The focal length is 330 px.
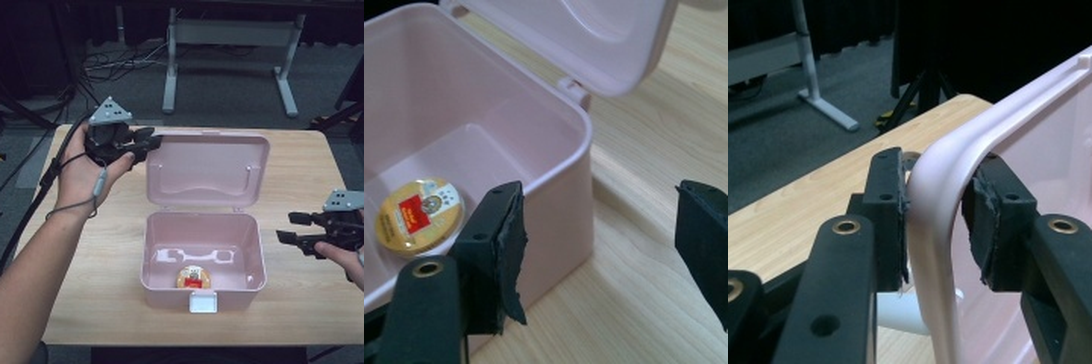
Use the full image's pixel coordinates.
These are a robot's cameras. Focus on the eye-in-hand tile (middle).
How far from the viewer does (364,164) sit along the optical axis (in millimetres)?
322

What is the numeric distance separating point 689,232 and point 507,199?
5.2cm

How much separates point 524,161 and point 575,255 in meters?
0.113

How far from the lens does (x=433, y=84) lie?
1.032 feet

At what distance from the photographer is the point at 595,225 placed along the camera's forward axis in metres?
0.269

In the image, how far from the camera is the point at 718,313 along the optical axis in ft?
0.253

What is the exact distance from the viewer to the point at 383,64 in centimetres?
28.1

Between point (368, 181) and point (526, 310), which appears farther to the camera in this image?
point (368, 181)

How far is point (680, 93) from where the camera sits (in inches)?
13.57

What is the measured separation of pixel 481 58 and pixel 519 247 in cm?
19.6

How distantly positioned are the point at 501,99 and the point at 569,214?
4.83 inches

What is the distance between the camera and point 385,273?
0.272 m

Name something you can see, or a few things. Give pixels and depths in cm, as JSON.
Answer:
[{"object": "box", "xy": [555, 175], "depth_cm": 15.0}, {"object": "tin", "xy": [417, 217], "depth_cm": 27.1}]

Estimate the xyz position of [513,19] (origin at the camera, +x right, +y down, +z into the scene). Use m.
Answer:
(-0.021, -0.107, 0.217)

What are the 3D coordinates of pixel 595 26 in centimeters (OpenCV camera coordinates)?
(2.6, -8.2, 17.3)

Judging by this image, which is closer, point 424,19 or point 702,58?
point 424,19

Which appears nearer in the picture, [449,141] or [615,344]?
[615,344]

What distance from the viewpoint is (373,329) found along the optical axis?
0.219 feet
